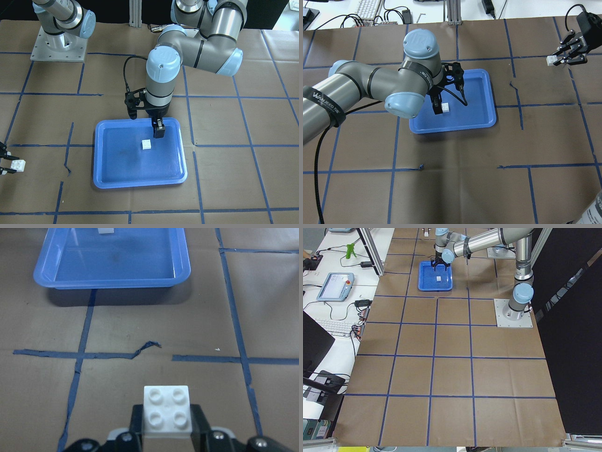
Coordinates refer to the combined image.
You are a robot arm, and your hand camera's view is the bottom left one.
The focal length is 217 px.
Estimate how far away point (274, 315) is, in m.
0.356
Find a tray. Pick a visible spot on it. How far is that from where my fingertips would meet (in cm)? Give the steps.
Where the fingertips would meet: pixel (166, 417), depth ≈ 16.0 cm
Tray: pixel (112, 283), depth ≈ 35.1 cm
Ahead = object depth - fingertip depth = 35.1 - 16.0 = 19.1 cm
Right of the fingertips ≈ -7.3 cm
Down from the fingertips ≈ -14.9 cm
Distance = sqrt(ahead^2 + right^2 + down^2) = sqrt(19.1^2 + (-7.3)^2 + (-14.9)^2) = 25.3 cm
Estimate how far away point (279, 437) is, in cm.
26.4
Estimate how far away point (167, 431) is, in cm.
14.1
